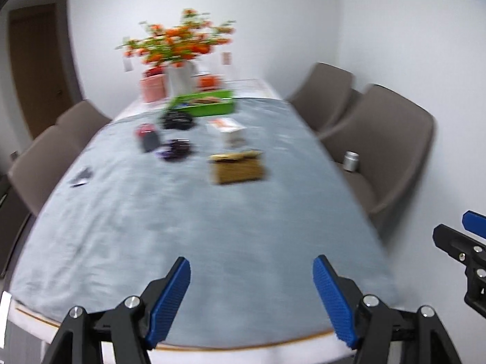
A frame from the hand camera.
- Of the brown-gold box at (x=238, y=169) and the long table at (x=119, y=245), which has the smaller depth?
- The long table.
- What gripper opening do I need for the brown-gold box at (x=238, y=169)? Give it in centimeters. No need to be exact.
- 6 cm.
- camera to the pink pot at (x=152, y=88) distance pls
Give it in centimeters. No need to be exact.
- 86 cm.
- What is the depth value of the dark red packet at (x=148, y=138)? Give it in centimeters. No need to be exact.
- 49 cm.
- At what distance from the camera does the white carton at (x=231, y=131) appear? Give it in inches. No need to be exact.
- 19 in.
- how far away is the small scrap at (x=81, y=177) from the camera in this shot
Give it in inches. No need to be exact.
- 18 in.
